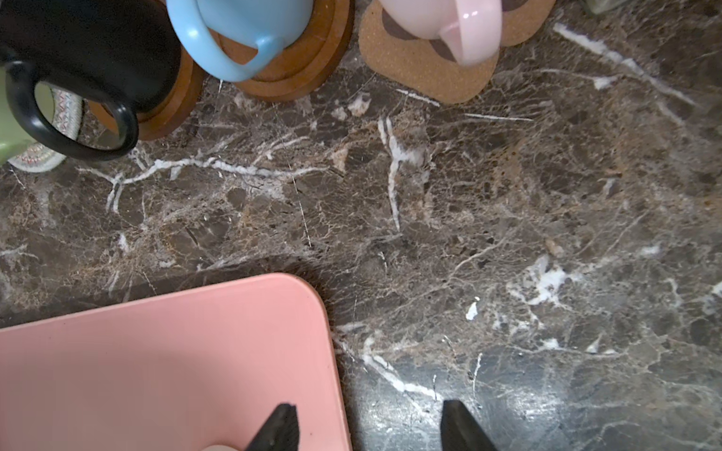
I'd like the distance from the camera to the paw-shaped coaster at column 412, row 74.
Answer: Roughly 8.1in
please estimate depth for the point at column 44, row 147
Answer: Roughly 11.2in
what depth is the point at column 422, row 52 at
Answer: Roughly 7.9in
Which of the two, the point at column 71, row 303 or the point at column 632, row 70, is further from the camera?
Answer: The point at column 71, row 303
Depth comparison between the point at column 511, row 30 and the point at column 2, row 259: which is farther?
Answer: The point at column 2, row 259
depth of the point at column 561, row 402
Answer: Roughly 7.3in
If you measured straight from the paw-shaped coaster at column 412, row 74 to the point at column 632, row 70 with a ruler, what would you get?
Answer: Roughly 4.8in
